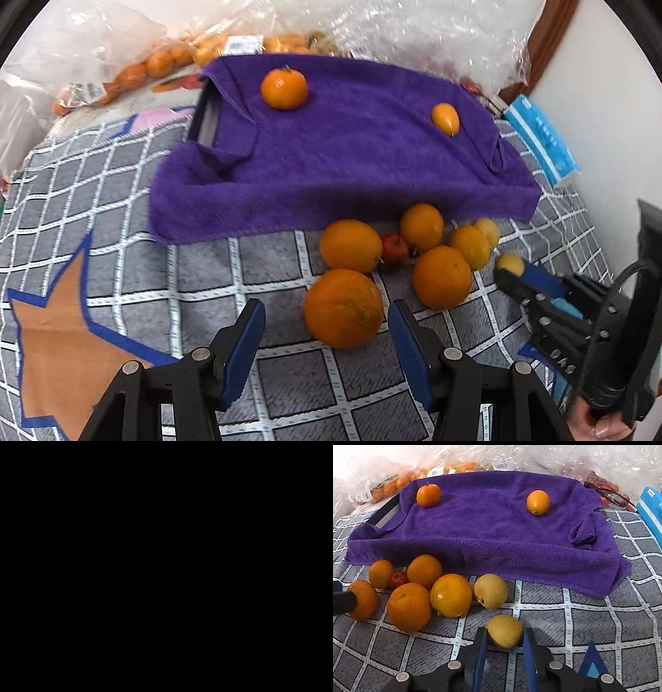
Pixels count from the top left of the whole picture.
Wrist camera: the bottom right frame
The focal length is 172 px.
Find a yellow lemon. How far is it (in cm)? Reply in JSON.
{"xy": [505, 630], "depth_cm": 11.1}
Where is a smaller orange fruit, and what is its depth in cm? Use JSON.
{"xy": [538, 502], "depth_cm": 19.4}
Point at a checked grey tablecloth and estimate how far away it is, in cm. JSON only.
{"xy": [641, 636], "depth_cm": 10.7}
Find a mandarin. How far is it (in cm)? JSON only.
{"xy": [428, 495], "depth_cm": 22.2}
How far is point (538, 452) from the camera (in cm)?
23.3
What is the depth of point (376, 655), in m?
0.109
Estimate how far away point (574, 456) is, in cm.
21.4
